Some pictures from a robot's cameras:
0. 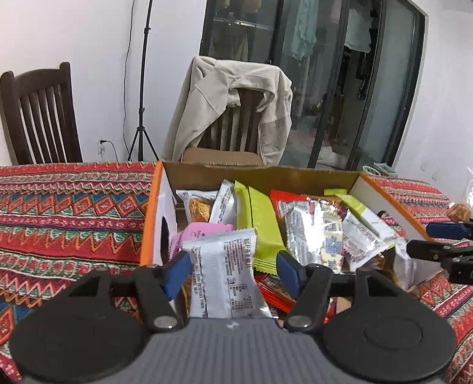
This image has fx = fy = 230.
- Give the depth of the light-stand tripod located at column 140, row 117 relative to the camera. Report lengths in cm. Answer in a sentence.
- The estimated depth of the light-stand tripod located at column 140, row 117 from the camera is 137.1 cm.
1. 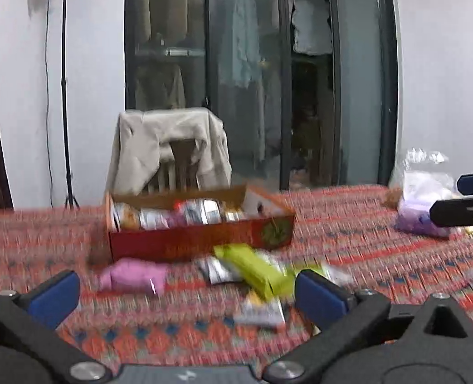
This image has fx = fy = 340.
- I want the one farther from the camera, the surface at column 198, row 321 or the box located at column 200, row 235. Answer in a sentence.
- Measured from the camera, the farther of the surface at column 198, row 321 and the box located at column 200, row 235 is the box located at column 200, row 235.
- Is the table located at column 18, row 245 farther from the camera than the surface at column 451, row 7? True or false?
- False.
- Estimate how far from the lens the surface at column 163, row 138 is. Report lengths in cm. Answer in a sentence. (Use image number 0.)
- The distance from the camera to the surface at column 163, row 138 is 154.2 cm.
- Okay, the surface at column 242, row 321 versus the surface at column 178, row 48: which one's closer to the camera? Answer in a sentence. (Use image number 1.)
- Of the surface at column 242, row 321 and the surface at column 178, row 48, the lower depth value goes to the surface at column 242, row 321.
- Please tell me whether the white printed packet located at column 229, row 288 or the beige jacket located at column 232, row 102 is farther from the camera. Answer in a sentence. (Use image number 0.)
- In terms of distance to the camera, between the white printed packet located at column 229, row 288 and the beige jacket located at column 232, row 102 the larger belongs to the beige jacket.
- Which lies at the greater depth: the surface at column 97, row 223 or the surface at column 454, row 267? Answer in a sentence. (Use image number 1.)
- Checking the surface at column 97, row 223 against the surface at column 454, row 267, the farther from the camera turns out to be the surface at column 97, row 223.
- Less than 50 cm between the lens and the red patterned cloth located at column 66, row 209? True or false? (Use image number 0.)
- True.
